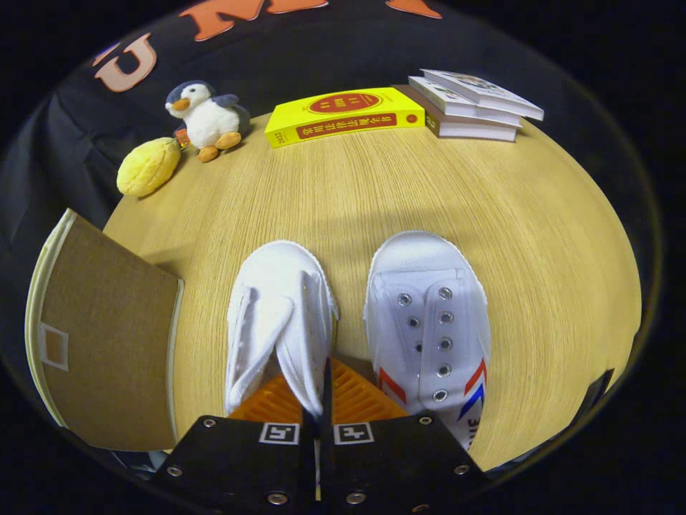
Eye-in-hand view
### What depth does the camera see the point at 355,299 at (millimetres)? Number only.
190

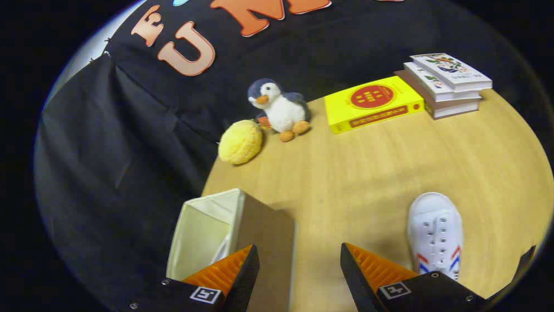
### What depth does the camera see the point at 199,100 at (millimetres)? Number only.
875

